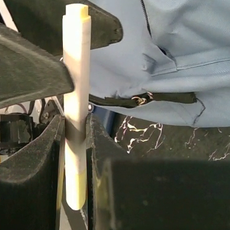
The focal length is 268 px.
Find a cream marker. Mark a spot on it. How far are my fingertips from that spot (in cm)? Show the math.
Where the fingertips would meet: at (76, 120), depth ≈ 14.9 cm
Cream marker: at (77, 55), depth ≈ 12.2 cm
Ahead = object depth - fingertip depth = 12.2 - 14.9 = -2.7 cm
Right of the fingertips ≈ 0.2 cm
Down from the fingertips ≈ -3.3 cm
Total distance = √(ahead² + right² + down²) = √((-2.7)² + 0.2² + (-3.3)²) = 4.3 cm
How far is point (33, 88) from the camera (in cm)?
11.3
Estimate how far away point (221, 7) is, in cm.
19.3
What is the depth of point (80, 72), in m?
0.125
